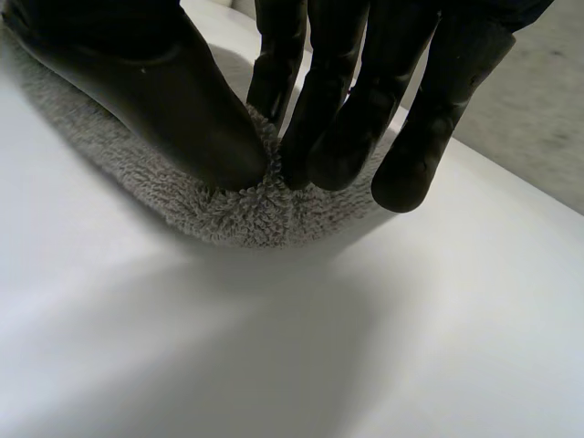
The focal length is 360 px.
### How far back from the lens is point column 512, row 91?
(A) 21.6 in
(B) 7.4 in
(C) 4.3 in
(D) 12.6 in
(A)

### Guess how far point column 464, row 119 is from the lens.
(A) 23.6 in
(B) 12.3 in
(A)

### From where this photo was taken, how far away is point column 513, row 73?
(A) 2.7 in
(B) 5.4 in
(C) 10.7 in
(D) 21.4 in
(D)

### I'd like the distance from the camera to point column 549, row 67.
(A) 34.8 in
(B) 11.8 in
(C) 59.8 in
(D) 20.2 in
(D)

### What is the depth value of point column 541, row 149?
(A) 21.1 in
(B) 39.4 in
(A)

